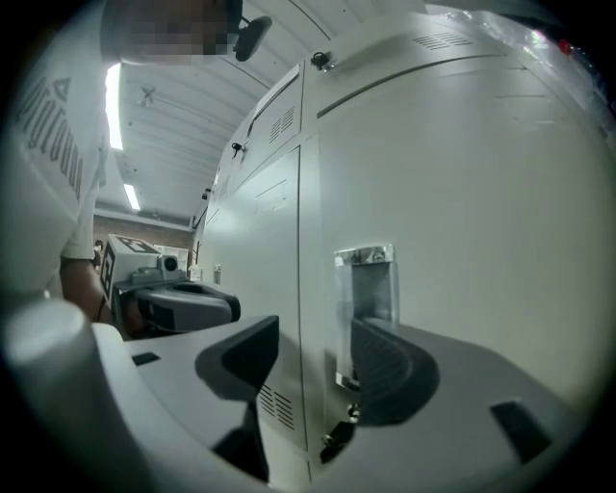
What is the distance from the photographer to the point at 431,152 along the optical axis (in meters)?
0.073

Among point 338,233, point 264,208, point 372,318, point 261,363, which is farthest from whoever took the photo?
point 264,208

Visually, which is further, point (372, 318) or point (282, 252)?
point (282, 252)

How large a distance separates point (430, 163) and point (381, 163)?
0.036m

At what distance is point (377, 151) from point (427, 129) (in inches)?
1.72

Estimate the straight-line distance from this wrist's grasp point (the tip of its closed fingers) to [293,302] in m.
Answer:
0.032

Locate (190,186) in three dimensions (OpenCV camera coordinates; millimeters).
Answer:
(-2524, -1206, 2333)

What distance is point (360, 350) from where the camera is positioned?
0.080 metres

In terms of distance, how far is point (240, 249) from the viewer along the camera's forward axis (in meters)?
0.232

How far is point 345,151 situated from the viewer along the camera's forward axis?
0.121m

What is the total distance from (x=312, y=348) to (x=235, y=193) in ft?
1.132

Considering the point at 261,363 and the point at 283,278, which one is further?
the point at 283,278

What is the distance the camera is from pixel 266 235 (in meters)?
0.184

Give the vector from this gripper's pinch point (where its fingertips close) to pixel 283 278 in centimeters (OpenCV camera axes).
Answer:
(-2.4, -1.7, 4.3)

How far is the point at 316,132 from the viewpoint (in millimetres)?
153

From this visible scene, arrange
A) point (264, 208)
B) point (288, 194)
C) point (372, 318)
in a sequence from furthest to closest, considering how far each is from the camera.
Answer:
point (264, 208) > point (288, 194) > point (372, 318)

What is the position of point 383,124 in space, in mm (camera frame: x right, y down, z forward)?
(61, -105, 97)

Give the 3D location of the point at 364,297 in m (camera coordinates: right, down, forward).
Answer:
(0.037, 0.037, 0.098)

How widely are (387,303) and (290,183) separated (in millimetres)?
161

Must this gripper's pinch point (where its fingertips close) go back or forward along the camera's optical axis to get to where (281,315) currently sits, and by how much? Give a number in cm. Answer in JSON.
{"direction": "forward", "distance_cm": 3.7}

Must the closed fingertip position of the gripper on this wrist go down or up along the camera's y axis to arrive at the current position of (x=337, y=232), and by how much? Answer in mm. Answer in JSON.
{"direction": "up", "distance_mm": 63}

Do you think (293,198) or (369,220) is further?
(293,198)

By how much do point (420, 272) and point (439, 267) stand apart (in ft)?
0.038

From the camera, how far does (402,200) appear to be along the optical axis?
0.085 meters

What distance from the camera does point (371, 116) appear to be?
106 millimetres

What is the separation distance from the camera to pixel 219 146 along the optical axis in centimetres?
160.1
